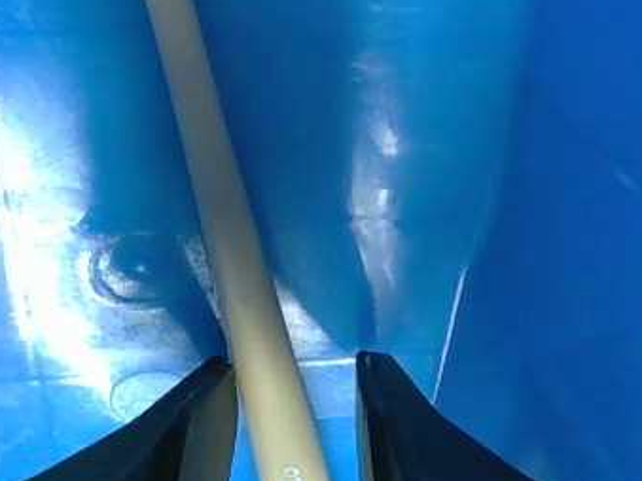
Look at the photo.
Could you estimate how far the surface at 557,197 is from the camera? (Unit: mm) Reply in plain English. Approximately 115mm.
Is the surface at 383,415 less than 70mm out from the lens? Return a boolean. False
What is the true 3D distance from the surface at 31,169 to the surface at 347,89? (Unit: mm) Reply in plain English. Estimated: 53mm.
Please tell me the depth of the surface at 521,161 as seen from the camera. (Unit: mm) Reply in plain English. It's 126mm away.
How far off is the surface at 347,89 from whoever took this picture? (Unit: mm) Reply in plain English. It's 122mm away.
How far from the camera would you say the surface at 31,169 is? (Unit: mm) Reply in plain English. I'd say 120mm.
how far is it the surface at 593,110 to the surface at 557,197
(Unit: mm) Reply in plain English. roughly 16mm
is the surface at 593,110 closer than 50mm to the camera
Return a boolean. False
